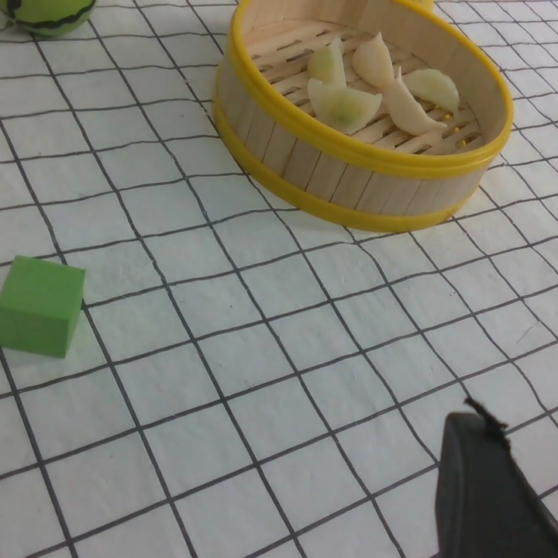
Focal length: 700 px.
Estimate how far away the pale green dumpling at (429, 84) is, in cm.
55.0
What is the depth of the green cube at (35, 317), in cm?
36.2
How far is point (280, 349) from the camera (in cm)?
42.0
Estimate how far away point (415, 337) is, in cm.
46.1
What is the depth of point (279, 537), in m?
0.344
